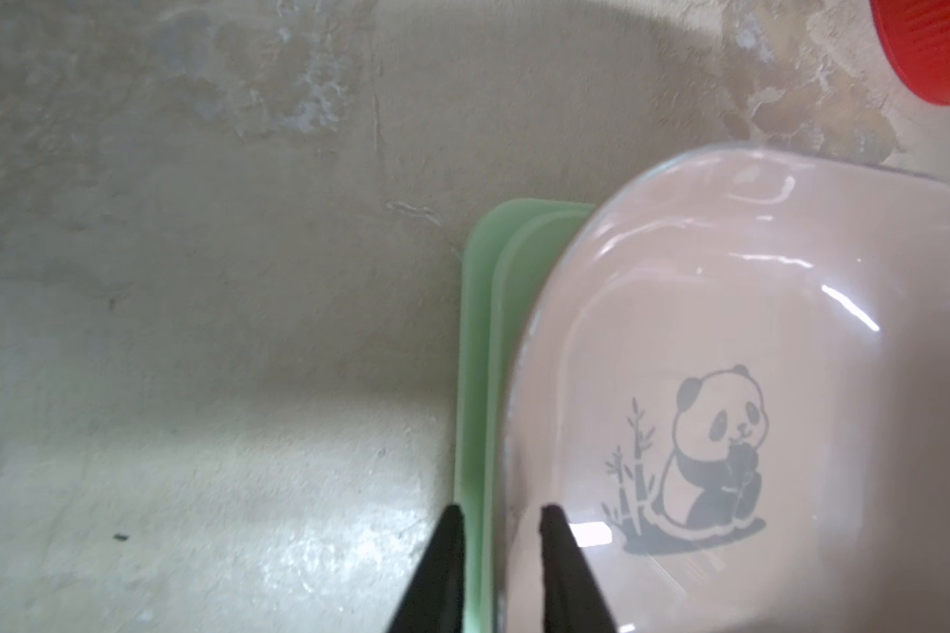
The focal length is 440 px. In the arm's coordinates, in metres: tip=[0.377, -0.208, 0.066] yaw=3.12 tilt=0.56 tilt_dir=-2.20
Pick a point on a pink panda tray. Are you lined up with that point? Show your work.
Pink panda tray: pixel (767, 391)
Spot straight below the gripper: (509, 528)
Offset right in the image ≈ 0.100 m
Offset up in the image ≈ 0.014 m
Image right, in the arm's axes = (cos(yaw), sin(yaw)) = (cos(3.12), sin(3.12)) = (-1.000, 0.022)
Image up, in the arm's axes = (-sin(yaw), cos(yaw)) = (-0.022, -1.000)
Move = offset right * image right + offset up * image up = 0.100 * (-1.000, 0.022) + 0.014 * (-0.022, -1.000) = (-0.100, -0.012) m
New position = tip + move = (0.377, -0.208) + (-0.100, -0.012) = (0.277, -0.220) m
Length of the move = sqrt((-0.100)^2 + (-0.012)^2) = 0.101 m
Lined up (within 0.02 m)? 0.101 >= 0.02, so no
